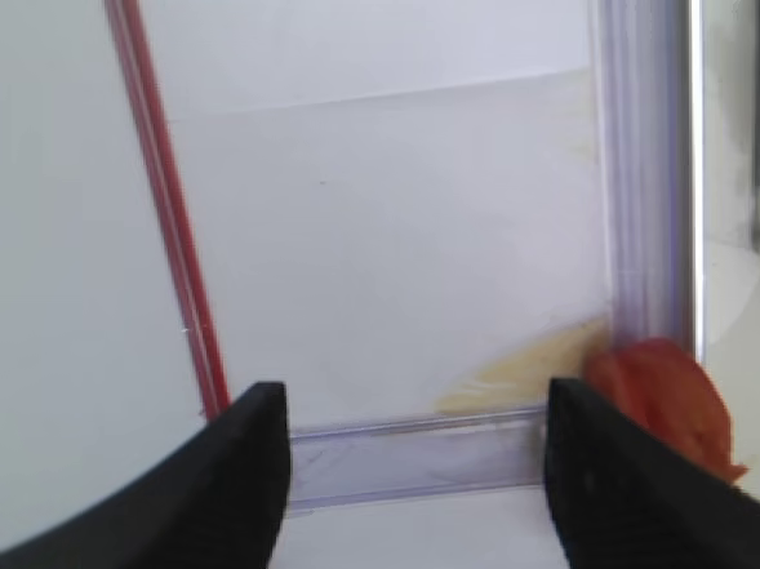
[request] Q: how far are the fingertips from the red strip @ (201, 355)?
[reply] 15.4cm.
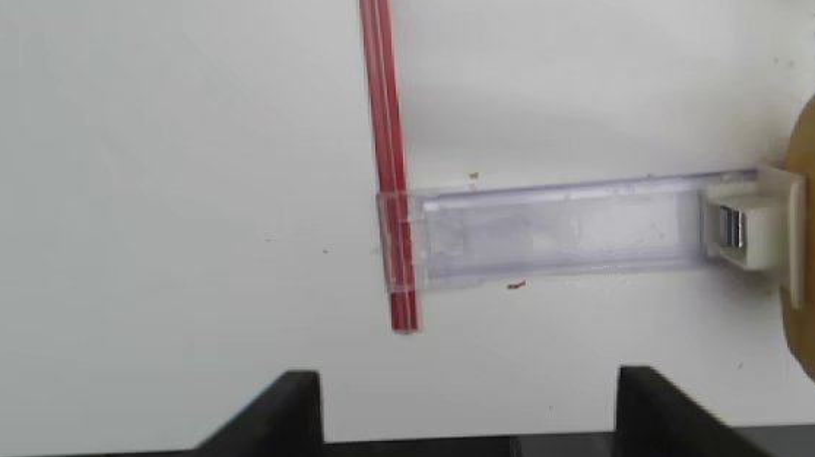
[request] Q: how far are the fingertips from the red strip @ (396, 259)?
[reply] 16.0cm.
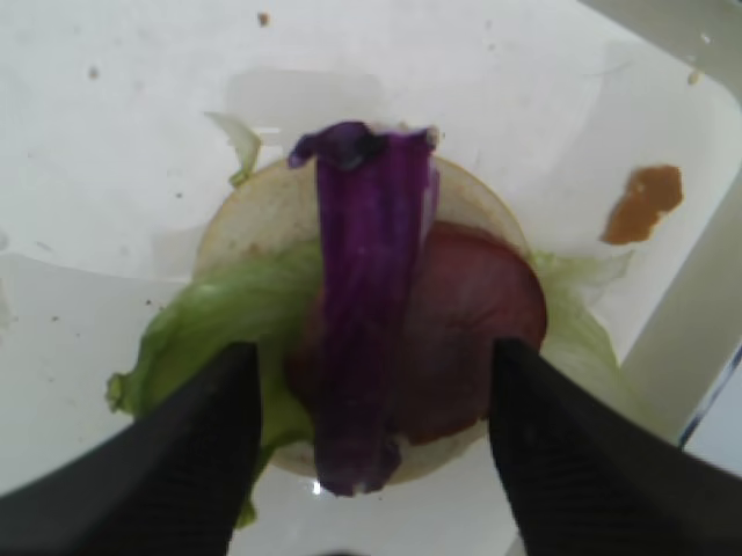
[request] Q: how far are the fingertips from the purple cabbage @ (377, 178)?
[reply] 4.4cm.
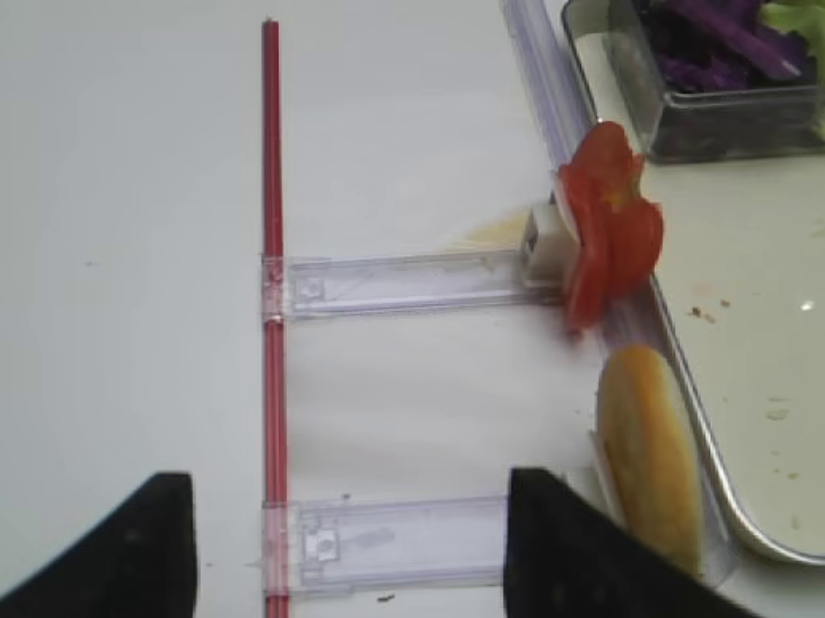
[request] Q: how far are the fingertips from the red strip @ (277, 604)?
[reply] 21.5cm.
